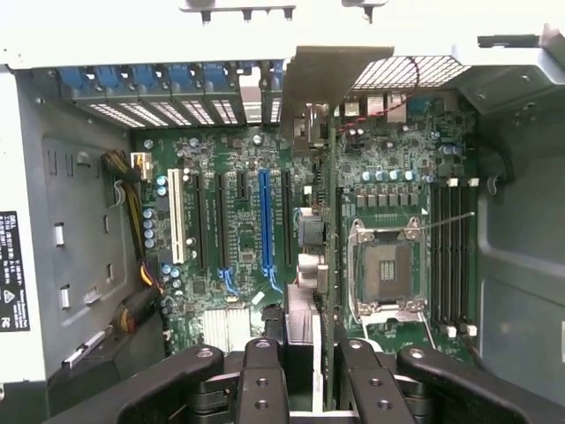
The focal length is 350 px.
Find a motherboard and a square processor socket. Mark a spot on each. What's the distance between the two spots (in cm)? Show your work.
Motherboard: at (250, 215), depth ≈ 32.7 cm
Square processor socket: at (385, 276), depth ≈ 33.6 cm
Offset in the image plane ≈ 14.2 cm
Depth offset = 33.6 - 32.7 = 0.9 cm
Straight-line distance = √(offset in the image plane² + depth offset²) = √(14.2² + 0.9²) = 14.2 cm
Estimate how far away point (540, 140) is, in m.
0.256
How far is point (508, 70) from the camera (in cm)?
21.8
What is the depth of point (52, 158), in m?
0.201
